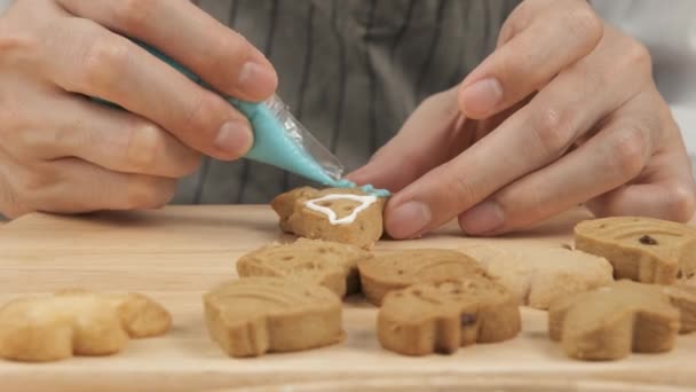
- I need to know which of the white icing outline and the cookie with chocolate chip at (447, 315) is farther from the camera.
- the white icing outline
